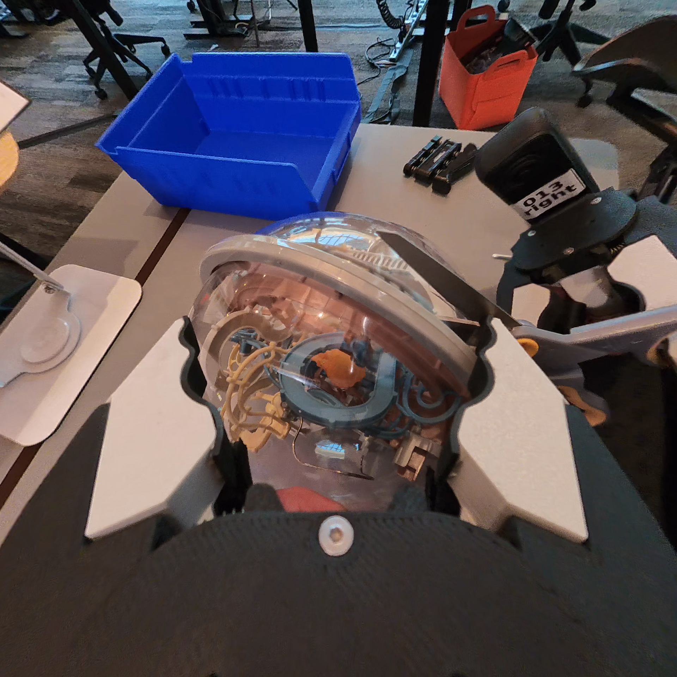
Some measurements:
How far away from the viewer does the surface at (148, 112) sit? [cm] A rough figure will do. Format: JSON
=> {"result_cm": 41}
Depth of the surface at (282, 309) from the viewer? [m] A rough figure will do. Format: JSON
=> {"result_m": 0.13}
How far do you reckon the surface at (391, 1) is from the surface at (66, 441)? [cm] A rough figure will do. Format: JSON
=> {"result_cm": 314}
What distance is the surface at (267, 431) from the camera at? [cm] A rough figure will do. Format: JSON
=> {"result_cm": 14}
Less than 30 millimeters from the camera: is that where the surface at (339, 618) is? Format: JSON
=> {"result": false}
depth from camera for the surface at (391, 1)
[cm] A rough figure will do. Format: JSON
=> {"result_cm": 204}
